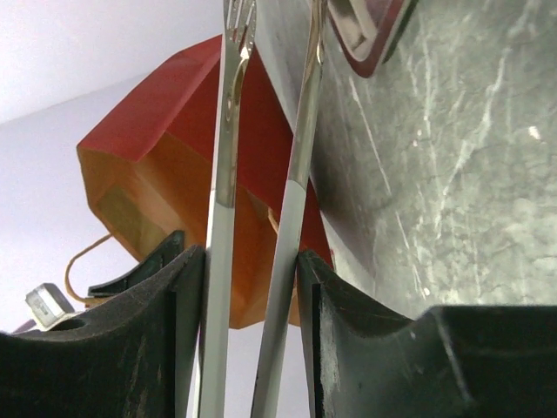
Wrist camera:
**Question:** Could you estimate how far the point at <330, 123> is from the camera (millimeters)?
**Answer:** The camera is 402 mm from the point at <330, 123>.

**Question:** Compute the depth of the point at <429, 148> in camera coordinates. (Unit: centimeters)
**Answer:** Estimated at 21.3 cm.

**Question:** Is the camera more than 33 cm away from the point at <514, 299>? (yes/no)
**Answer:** No

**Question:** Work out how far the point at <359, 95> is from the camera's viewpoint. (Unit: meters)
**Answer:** Close to 0.293 m.

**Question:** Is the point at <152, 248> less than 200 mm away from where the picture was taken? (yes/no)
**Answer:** No

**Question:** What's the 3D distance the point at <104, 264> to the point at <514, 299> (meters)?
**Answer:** It's about 0.788 m.

